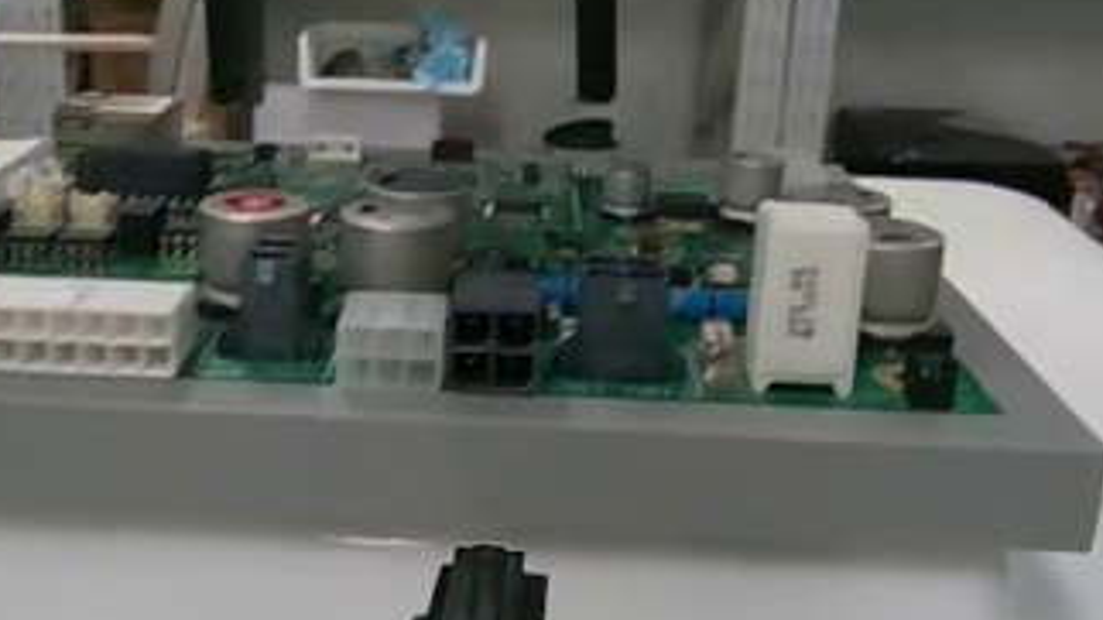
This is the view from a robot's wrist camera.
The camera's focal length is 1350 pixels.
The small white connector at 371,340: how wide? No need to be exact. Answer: 15 mm
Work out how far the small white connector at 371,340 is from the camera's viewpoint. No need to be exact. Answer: 189 mm
